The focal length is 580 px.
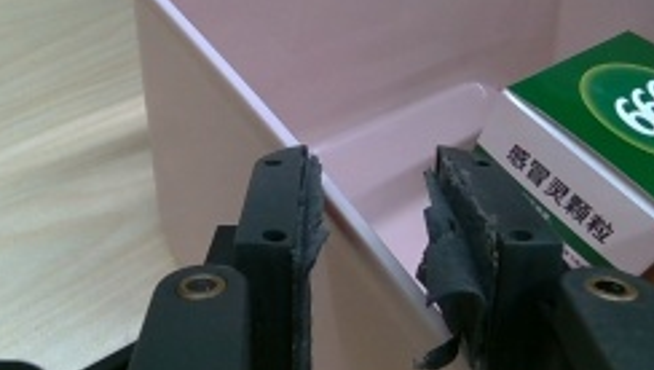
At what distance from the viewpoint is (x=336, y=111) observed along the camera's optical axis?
27.7 centimetres

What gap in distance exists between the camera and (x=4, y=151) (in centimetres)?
25.6

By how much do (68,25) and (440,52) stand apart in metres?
0.20

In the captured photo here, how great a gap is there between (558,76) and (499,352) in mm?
171

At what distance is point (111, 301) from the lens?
0.22 m

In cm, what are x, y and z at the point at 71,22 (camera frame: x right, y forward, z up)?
(-14.2, 31.9, 9.0)

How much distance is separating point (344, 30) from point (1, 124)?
0.16 m

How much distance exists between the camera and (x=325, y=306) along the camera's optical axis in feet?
0.38

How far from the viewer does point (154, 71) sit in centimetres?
16.3

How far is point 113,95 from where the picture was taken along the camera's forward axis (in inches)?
11.38

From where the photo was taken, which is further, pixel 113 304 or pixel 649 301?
pixel 113 304

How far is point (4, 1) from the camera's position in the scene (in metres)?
0.32

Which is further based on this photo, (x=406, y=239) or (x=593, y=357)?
(x=406, y=239)

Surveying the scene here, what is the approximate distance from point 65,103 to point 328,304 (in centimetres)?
21.8

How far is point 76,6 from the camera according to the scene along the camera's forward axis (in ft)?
1.08

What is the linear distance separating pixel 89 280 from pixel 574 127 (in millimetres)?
188

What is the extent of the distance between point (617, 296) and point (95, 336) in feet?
0.62

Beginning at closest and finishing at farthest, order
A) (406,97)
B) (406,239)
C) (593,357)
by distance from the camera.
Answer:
(593,357) → (406,239) → (406,97)

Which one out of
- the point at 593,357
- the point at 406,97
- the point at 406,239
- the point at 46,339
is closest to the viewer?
the point at 593,357

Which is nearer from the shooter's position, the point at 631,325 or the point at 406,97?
the point at 631,325

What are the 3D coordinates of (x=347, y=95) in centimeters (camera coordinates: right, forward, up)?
(0.9, 27.2, 4.2)

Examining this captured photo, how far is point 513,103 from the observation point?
0.21 meters

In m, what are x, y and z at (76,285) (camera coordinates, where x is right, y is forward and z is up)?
(-0.095, 0.222, -0.038)
